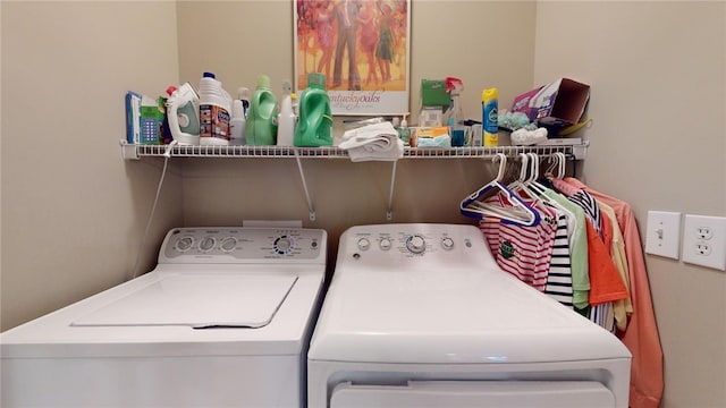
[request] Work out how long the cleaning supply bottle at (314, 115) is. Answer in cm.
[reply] 26 centimetres
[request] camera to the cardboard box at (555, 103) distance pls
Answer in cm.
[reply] 124 centimetres
